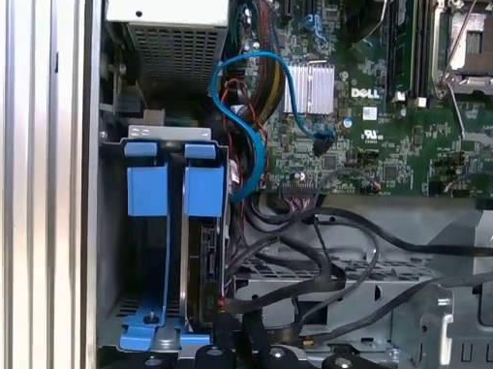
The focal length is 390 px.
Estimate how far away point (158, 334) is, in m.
0.222
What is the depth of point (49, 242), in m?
0.353
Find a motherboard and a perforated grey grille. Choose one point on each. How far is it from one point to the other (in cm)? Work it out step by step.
Motherboard: pixel (421, 107), depth ≈ 35.2 cm
Perforated grey grille: pixel (176, 54), depth ≈ 23.4 cm
Difference across the image ≈ 21.8 cm
Depth difference = 35.2 - 23.4 = 11.8 cm
Distance = √(difference across the image² + depth difference²) = √(21.8² + 11.8²) = 24.8 cm
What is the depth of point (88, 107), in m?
0.192
